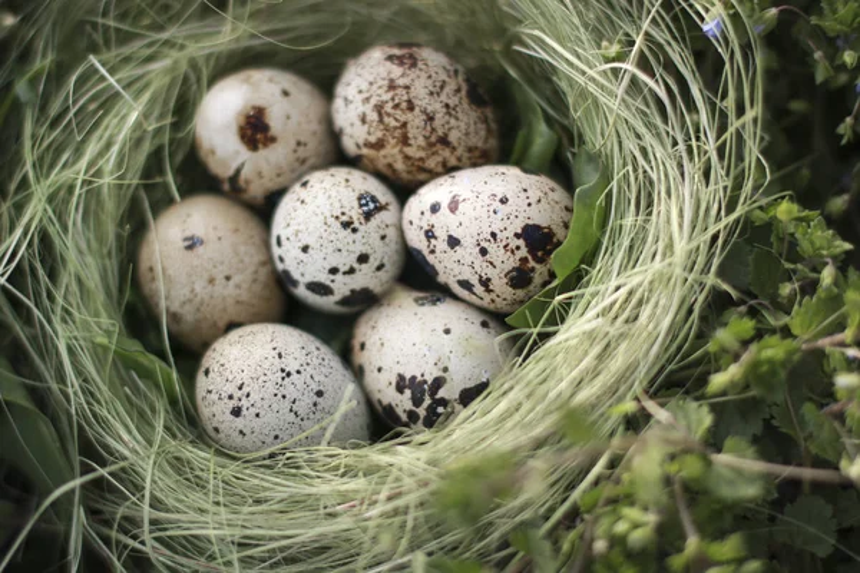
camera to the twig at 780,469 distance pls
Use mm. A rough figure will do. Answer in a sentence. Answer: The estimated depth of the twig at 780,469 from the camera is 190 mm.
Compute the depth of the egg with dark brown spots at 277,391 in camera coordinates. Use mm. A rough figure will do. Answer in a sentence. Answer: In this image, the depth of the egg with dark brown spots at 277,391 is roughly 228 mm.
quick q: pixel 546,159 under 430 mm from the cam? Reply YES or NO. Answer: YES
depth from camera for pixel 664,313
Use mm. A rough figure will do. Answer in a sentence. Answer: Pixel 664,313 sits 215 mm from the camera.
